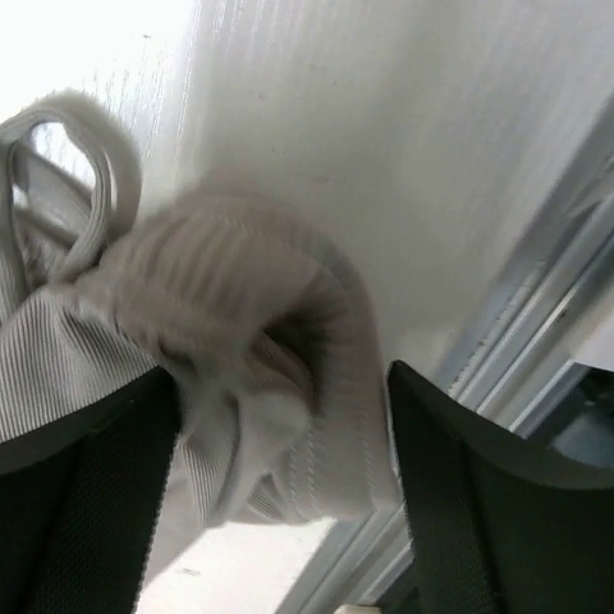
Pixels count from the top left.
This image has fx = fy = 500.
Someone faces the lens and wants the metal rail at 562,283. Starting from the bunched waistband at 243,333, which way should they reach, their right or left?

left

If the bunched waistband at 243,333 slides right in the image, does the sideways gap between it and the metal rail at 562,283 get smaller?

yes

